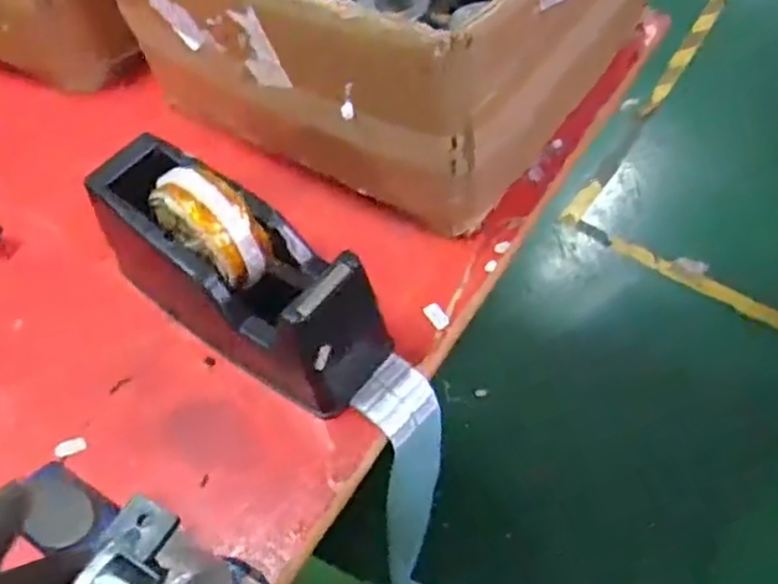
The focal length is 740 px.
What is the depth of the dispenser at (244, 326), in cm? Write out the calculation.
Endpoints: (85, 178), (381, 365)
Actual span ≈ 21.8 cm
Span in the image = √((381 - 85)² + (365 - 178)²) = 350 px
Depth = focal length × actual span / span in the image = 740 × 21.8 / 350 = 46.1 cm
